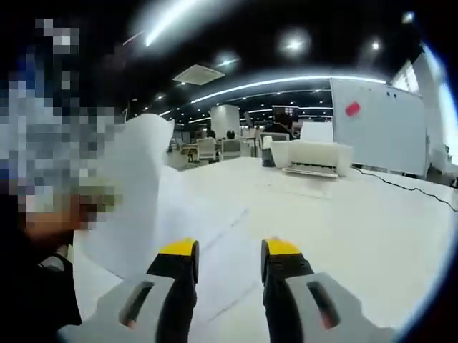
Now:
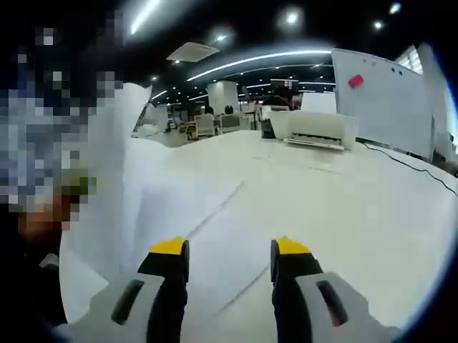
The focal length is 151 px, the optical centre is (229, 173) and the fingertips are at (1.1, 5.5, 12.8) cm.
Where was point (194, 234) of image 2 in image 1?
[204, 251]
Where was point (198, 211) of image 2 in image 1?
[207, 233]
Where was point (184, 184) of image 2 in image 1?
[193, 207]
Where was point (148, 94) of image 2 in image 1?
[172, 127]
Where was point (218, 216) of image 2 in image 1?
[224, 238]
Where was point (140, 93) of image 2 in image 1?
[165, 126]
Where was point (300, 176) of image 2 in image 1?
[296, 203]
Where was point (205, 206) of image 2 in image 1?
[212, 228]
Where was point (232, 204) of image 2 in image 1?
[236, 228]
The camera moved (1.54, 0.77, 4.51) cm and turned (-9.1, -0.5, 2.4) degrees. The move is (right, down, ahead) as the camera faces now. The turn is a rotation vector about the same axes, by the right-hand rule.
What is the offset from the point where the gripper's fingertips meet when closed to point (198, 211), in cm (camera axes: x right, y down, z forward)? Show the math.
In image 1: (207, 233)
Lens distortion: small
Corrected for the turn = (207, 233) rotated by (9.1, 0.5, -2.4) degrees = (211, 207)
Disparity in x = 211 − 198 = 13 px
Pixels from centre = 211 − 229 = -18 px
Depth = (focal length × move right − pixels from centre × move ahead) ÷ disparity = (151 × 1.54 − (-18) × 4.51) ÷ 13 = (232.54 − (-81.18)) ÷ 13 = 313.72 ÷ 13 = 24.1 cm
Right of the camera ≈ -5.2 cm
Down from the camera ≈ 6.3 cm
Offset = (right, down, depth) − fingertips = (-5.2, 6.3, 24.1) − (1.1, 5.5, 12.8) = (-6.3, 0.8, 11.3) cm
Would closing now pinch that exact spot? no
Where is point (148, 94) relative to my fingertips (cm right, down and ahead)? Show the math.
In image 1: (172, 127)
Lens distortion: too large to triangulate
Estimated depth ≈ 18.6 cm
Right of the camera ≈ -12.6 cm
Down from the camera ≈ -12.3 cm
Offset = (right, down, depth) − fingertips = (-12.6, -12.3, 18.6) − (1.1, 5.5, 12.8) = (-13.7, -17.8, 5.8) cm
Would closing now pinch that exact spot? no
